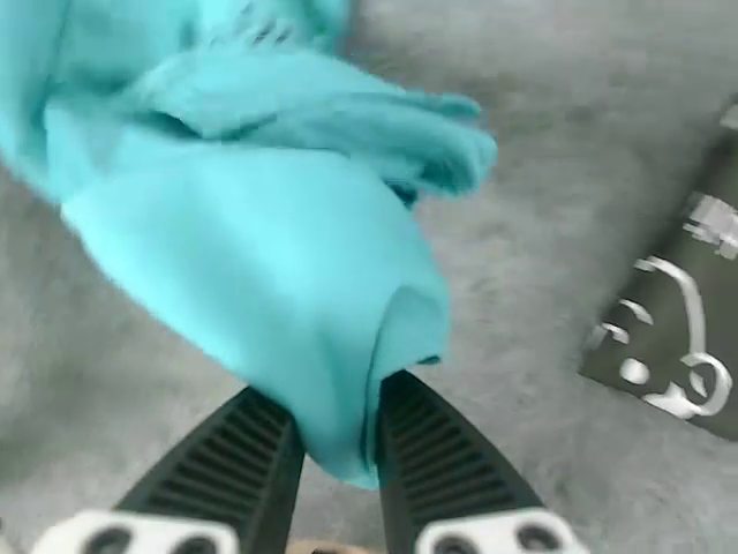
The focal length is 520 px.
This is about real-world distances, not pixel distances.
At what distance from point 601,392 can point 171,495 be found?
0.800 ft

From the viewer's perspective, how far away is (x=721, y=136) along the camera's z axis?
0.825ft

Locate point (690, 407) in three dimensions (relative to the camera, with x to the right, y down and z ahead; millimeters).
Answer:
(153, 64, 257)

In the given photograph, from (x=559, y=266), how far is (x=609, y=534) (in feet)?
0.491

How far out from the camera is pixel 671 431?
27.6 centimetres

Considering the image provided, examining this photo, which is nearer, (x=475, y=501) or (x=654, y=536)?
(x=475, y=501)

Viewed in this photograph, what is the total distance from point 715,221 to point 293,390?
0.705 feet

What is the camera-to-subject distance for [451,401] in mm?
276

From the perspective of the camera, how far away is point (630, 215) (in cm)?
26.0

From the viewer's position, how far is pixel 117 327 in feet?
0.892

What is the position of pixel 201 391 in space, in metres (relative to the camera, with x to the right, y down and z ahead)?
(-0.095, 0.060, 0.276)

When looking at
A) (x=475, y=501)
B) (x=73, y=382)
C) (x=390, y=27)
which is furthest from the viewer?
(x=73, y=382)

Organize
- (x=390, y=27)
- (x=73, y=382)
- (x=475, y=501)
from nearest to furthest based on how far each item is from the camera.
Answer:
(x=475, y=501) < (x=390, y=27) < (x=73, y=382)

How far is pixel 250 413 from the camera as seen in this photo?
0.106 metres

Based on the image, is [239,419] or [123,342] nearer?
[239,419]

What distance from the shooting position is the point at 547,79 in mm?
252

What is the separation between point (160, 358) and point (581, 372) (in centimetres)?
21.7

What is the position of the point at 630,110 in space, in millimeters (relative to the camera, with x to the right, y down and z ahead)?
(121, -81, 254)

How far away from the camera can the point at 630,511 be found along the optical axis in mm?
281

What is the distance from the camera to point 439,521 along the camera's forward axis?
0.263ft

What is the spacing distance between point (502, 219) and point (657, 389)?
11.3 centimetres

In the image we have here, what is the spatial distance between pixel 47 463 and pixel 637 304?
0.317 meters

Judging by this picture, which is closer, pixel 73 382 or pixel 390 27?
pixel 390 27
